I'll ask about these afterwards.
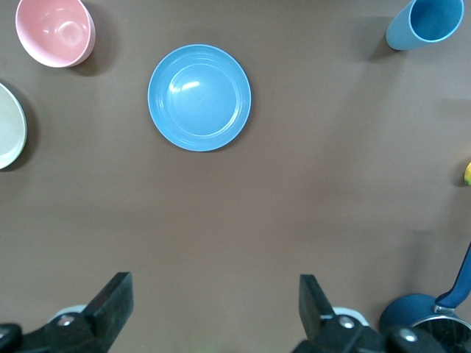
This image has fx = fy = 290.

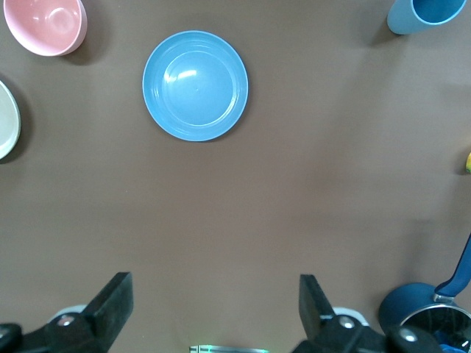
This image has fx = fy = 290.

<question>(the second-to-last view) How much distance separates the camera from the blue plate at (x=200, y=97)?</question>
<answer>about 56.0 cm</answer>
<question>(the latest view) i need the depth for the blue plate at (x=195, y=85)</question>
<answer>about 54.7 cm</answer>
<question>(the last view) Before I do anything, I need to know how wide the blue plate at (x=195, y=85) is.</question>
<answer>about 20.1 cm</answer>
